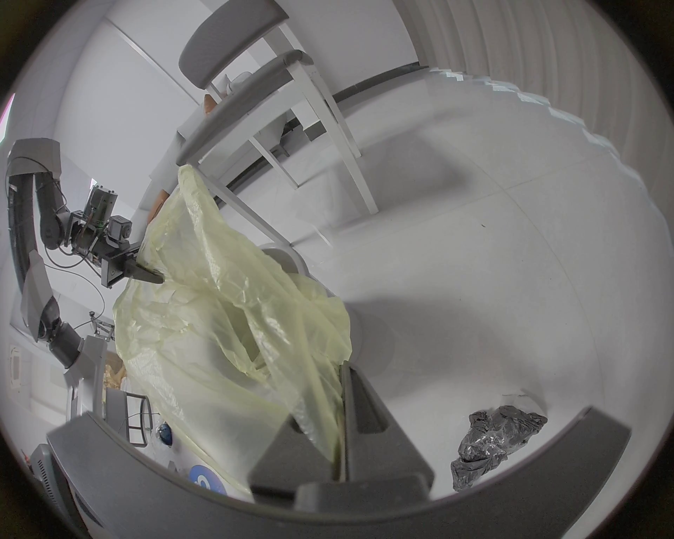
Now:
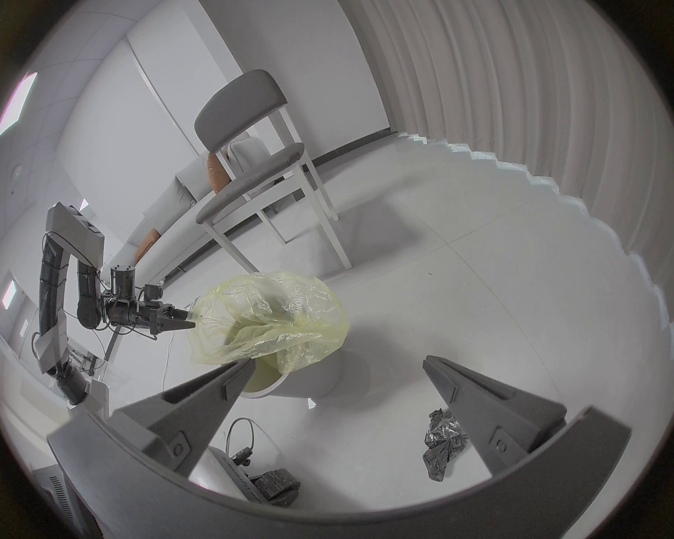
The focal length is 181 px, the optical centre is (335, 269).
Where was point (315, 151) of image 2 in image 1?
[332, 87]
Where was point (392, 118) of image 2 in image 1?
[421, 51]
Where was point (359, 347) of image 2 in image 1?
[386, 317]
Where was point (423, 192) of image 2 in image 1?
[466, 127]
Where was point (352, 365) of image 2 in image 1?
[376, 339]
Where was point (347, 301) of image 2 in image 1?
[372, 254]
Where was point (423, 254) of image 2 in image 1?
[473, 200]
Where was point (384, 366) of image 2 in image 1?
[418, 345]
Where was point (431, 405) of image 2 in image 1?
[472, 402]
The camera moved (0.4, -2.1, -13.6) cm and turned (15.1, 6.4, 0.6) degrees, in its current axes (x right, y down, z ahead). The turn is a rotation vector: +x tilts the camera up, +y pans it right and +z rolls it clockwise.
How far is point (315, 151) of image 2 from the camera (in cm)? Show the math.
Same point in image 1: (332, 87)
Lens distortion: too large to triangulate
Depth by eye ~ 182.9 cm
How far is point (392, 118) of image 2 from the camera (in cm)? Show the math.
Same point in image 1: (421, 51)
Lens distortion: too large to triangulate
Depth by eye ~ 157.8 cm
